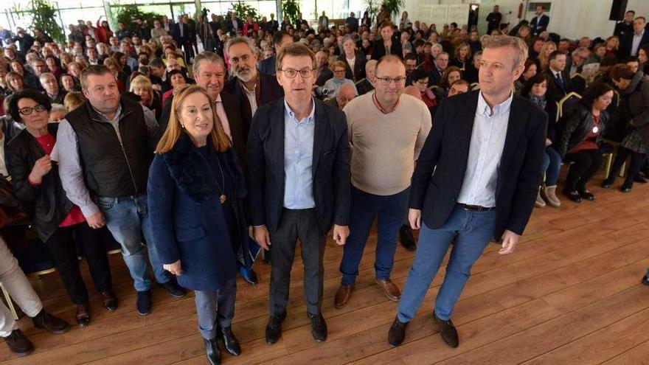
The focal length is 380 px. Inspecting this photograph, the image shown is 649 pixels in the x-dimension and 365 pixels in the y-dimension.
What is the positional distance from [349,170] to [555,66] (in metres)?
4.01

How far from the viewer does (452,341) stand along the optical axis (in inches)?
90.0

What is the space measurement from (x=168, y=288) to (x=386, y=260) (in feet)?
5.19

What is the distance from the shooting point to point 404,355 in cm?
225

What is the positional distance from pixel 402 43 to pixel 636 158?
223 inches

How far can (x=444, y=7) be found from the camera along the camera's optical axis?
14500 millimetres

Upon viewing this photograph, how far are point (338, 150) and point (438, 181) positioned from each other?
52cm

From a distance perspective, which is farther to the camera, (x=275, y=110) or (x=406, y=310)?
(x=406, y=310)

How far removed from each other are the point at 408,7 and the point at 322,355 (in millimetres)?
18327

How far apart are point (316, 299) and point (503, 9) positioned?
1415 cm

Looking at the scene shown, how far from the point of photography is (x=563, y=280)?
2.84m

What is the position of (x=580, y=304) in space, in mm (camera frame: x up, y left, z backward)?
(-844, -1767, -2600)

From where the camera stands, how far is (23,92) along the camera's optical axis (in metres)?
2.11

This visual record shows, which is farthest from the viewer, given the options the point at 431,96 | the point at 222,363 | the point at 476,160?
the point at 431,96

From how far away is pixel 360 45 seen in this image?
9641mm

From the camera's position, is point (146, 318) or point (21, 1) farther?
point (21, 1)

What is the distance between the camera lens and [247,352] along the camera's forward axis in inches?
89.4

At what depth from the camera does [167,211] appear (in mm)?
1692

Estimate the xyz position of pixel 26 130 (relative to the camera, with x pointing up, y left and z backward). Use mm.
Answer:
(297, 1691, -2143)

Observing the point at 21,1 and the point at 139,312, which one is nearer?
the point at 139,312

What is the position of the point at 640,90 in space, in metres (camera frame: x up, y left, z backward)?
(0.99, -3.40, -4.06)

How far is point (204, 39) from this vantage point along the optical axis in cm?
1274

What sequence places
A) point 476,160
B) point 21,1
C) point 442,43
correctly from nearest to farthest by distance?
point 476,160, point 442,43, point 21,1
